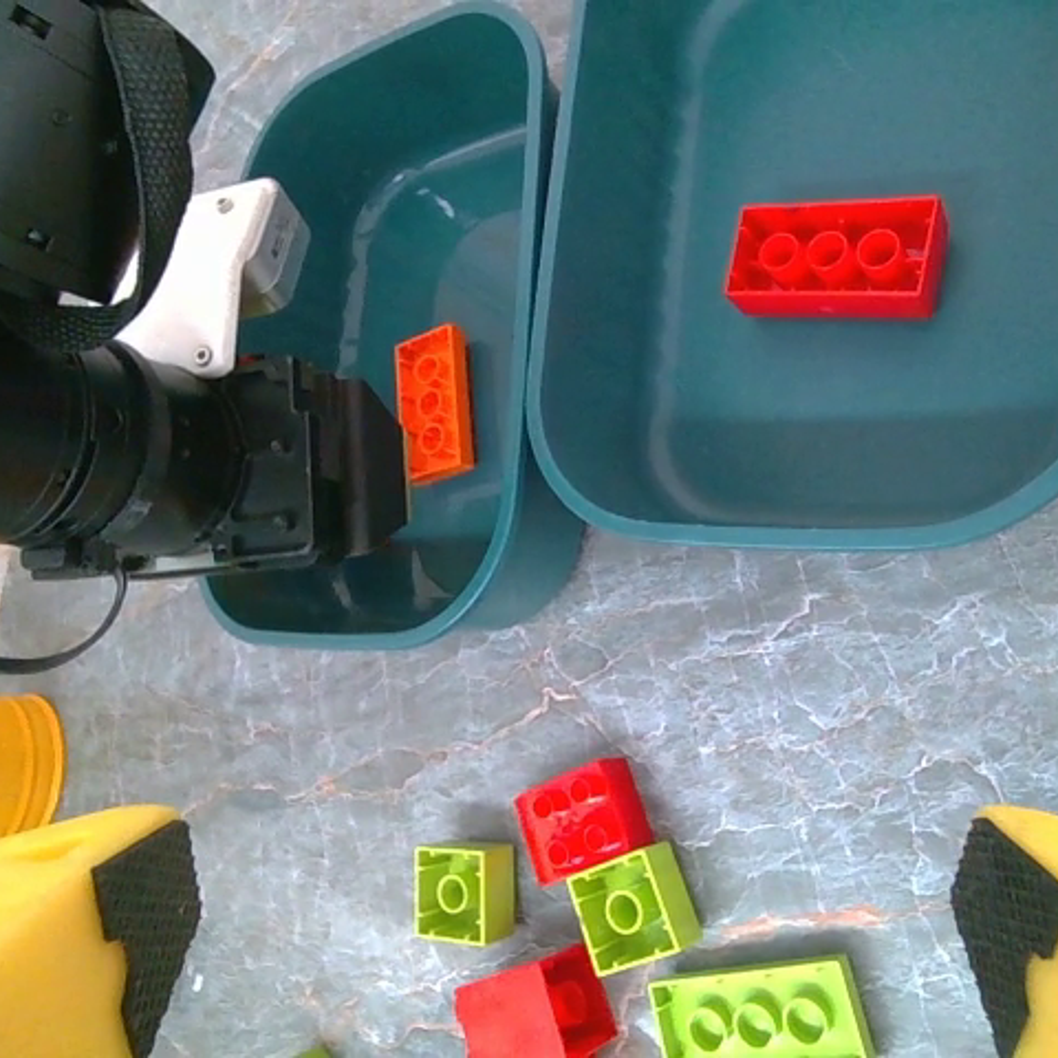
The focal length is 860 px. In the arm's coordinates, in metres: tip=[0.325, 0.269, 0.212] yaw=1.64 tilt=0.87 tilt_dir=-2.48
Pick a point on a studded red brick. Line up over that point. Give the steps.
Studded red brick: at (836, 256)
Spot straight below the gripper: (941, 769)
Error right in the picture ≈ -0.012 m
Error up in the picture ≈ 0.158 m
Picture right, in the arm's axes = (cos(yaw), sin(yaw)) = (cos(1.64), sin(1.64)) = (-0.069, 0.998)
Picture up, in the arm's axes = (-sin(yaw), cos(yaw)) = (-0.998, -0.069)
Move = error right × picture right + error up × picture up = -0.012 × (-0.069, 0.998) + 0.158 × (-0.998, -0.069) = (-0.157, -0.023) m
New position = tip + move = (0.325, 0.269) + (-0.157, -0.023) = (0.168, 0.246) m
Distance to move = √((-0.157)² + (-0.023)²) = 0.159 m
Lined up already (within 0.02 m)? 0.159 ≥ 0.02, so no
